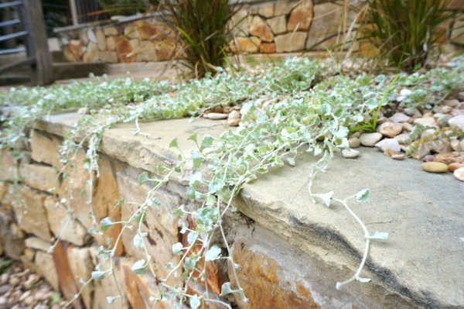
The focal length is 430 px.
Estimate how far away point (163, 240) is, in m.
0.747
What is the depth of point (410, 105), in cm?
76.3
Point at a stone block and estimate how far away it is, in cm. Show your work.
Position in the image: (152, 223)
Edges: (129, 167), (172, 279)
Size in the image = √((172 - 129)² + (279 - 167)²) = 120 px
Actual size ≈ 21.0 cm
Distance from the camera = focal length × actual size / size in the image = 430 × 21.0 / 120 = 75.2 cm
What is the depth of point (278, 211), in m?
0.520
